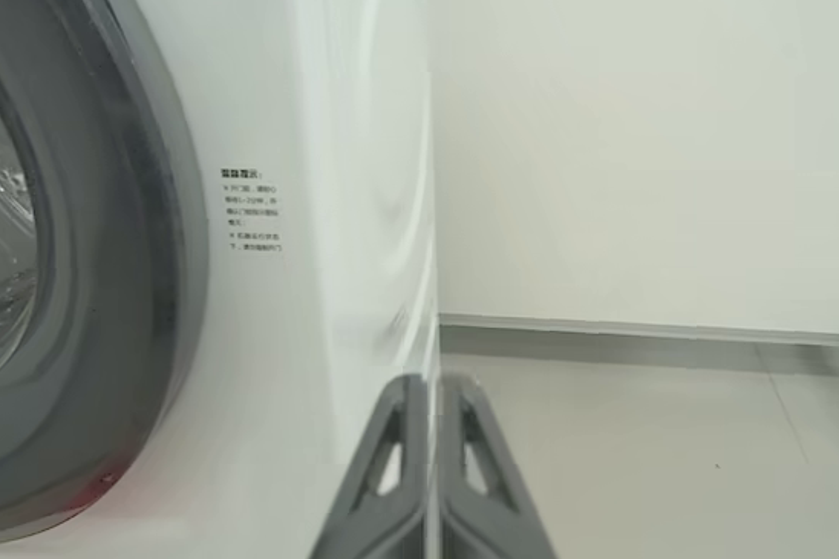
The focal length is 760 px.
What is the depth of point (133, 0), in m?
0.35
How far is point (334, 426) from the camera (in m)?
0.44
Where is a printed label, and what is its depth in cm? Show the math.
Pixel: (250, 189)
Edges: (249, 169), (254, 251)
Size in the image = √((254 - 249)² + (251 - 169)²) = 82 px
Actual size ≈ 4.3 cm
Depth = focal length × actual size / size in the image = 760 × 4.3 / 82 = 39.9 cm
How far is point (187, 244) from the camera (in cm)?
37.5
